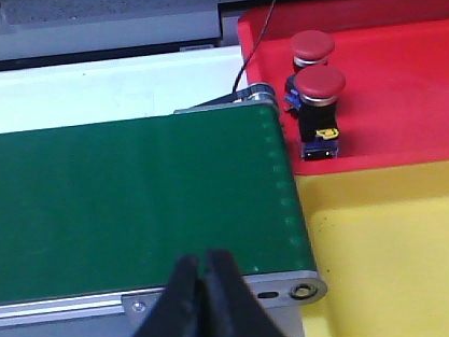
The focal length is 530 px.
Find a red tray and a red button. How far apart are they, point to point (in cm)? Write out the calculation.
Red tray: at (444, 62), depth ≈ 52.5 cm
Red button: at (319, 81), depth ≈ 40.1 cm
Gap across the image ≈ 15.3 cm
Depth gap = 52.5 − 40.1 = 12.4 cm
Total distance = √(gap across the image² + depth gap²) = √(15.3² + 12.4²) = 19.7 cm
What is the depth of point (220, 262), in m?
0.108
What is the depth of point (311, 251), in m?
0.304
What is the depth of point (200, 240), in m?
0.316
